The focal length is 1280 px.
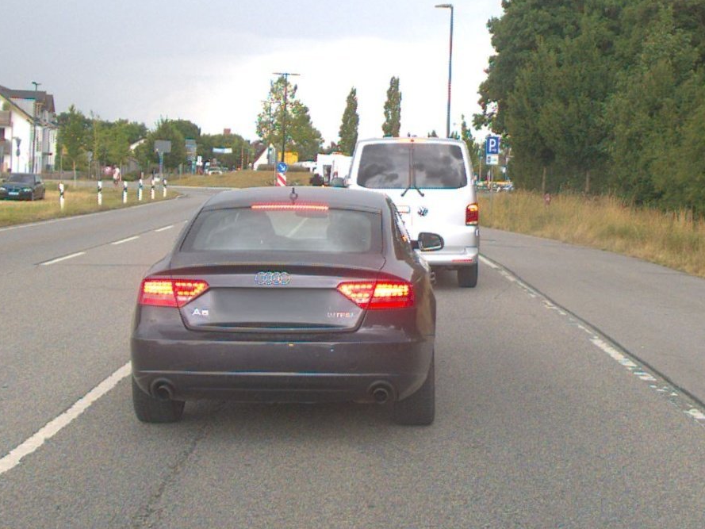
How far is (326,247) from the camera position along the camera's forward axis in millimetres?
7190

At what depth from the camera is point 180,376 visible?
23.4ft

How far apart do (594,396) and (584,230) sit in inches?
1038

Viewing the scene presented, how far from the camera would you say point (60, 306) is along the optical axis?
48.9ft

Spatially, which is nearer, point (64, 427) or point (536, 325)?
point (64, 427)

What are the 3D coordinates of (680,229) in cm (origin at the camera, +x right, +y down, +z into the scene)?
(749, -74, 2896)

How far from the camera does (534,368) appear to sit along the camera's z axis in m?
10.3

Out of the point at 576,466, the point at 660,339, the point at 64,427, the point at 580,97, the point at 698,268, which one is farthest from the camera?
the point at 580,97

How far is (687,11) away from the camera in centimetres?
4963

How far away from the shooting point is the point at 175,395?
721 cm

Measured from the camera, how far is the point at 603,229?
33.3 metres

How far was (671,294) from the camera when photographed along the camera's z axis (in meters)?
17.6

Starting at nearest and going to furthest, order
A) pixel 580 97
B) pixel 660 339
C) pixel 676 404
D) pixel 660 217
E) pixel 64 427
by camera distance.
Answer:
1. pixel 64 427
2. pixel 676 404
3. pixel 660 339
4. pixel 660 217
5. pixel 580 97

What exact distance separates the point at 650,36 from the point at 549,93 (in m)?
11.3

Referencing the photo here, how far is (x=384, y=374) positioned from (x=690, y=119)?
3078cm

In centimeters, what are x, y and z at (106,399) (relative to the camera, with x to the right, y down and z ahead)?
(-164, 85, 879)

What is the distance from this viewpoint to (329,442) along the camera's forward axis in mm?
7218

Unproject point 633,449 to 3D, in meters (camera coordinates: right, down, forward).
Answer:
(1.59, 0.99, 7.23)

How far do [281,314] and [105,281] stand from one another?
11.7 m

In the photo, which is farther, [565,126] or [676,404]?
[565,126]

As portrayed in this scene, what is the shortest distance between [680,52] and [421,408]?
37925 mm

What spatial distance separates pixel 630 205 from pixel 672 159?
1.82 m

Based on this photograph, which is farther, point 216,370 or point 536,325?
point 536,325
